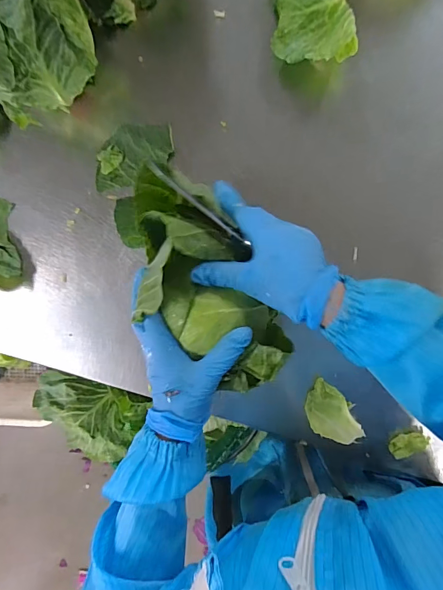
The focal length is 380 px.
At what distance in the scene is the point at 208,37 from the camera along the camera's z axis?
48.5 centimetres

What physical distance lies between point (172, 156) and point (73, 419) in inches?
17.65

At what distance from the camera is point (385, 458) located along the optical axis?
1.622 ft

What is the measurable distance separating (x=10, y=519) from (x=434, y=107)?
1.809 metres

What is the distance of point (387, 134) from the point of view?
0.459m

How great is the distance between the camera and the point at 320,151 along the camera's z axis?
465mm

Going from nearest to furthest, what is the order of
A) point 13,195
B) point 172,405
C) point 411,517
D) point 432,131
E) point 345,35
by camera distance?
point 411,517 → point 172,405 → point 345,35 → point 432,131 → point 13,195

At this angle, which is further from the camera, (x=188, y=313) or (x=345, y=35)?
(x=345, y=35)

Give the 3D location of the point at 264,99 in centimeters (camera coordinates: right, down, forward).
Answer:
(5.3, -23.7, 47.0)

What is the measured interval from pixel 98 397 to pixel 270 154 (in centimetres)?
47.6

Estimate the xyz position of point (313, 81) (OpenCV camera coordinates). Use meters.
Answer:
(0.111, -0.257, 0.463)

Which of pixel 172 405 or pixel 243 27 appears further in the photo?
pixel 243 27

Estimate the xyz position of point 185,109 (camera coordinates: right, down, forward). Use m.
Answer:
(-0.044, -0.234, 0.493)

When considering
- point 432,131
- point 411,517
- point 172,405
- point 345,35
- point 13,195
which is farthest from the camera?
point 13,195

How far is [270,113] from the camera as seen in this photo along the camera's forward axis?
0.470 m

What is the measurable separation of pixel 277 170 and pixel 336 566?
40.2cm

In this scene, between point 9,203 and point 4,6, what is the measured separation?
0.227 meters

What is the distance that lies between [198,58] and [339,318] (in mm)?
388

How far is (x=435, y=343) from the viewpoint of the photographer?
307 mm

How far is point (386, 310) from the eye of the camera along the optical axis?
30.7cm

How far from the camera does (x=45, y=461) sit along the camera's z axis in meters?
1.472

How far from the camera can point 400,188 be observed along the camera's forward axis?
1.498 ft
